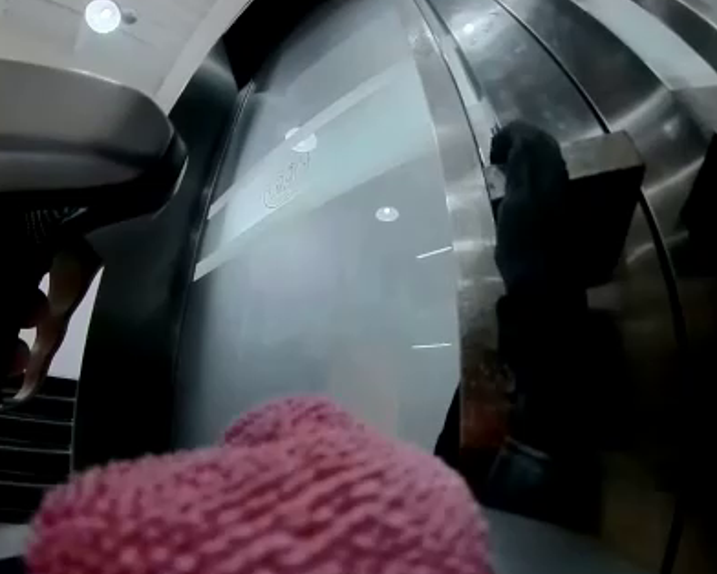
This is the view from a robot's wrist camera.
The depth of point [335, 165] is 42.3 centimeters.
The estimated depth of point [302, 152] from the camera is 50.5 centimeters.
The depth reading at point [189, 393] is 51.3 centimeters.
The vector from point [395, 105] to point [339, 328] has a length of 33.0 centimeters.
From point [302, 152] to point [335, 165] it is 12.6 centimeters.
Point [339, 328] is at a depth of 31.1 centimeters.
